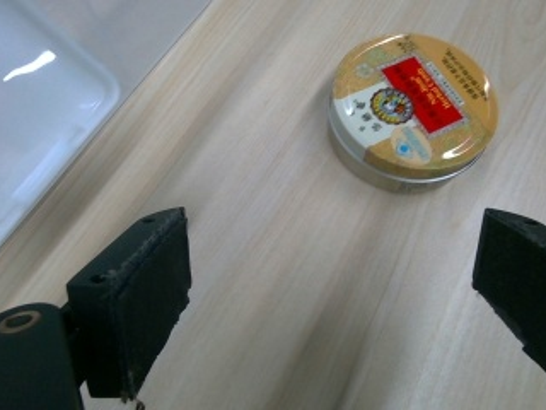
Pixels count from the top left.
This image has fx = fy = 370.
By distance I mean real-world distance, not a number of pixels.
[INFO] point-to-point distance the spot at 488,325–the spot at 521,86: 12.4 cm
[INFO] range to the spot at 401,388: 13.4 cm
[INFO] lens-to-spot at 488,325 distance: 14.0 cm
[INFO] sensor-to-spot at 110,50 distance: 19.4 cm
